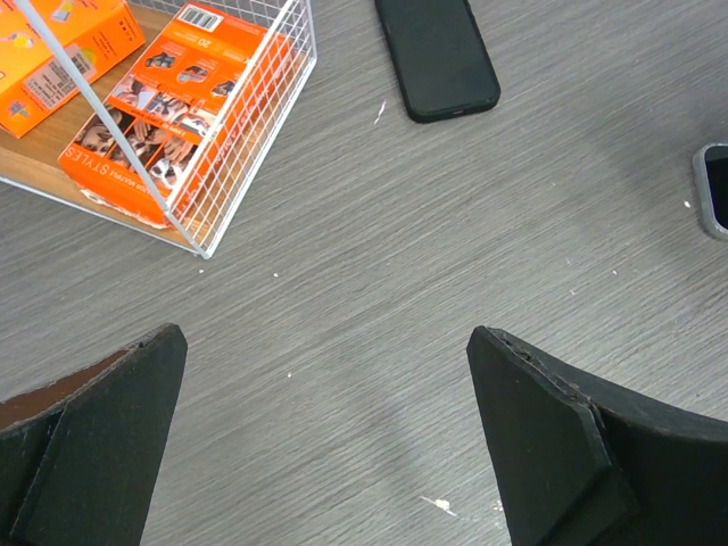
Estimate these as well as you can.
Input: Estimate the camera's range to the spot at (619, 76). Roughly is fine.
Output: I'd estimate 41 centimetres.
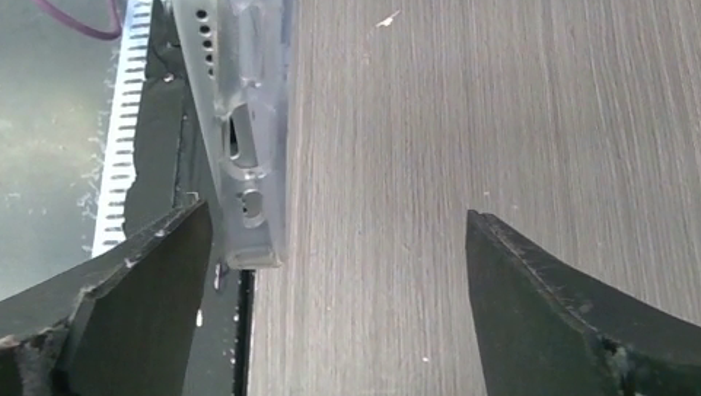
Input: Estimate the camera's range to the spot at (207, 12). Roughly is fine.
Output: I'd estimate 9 centimetres.
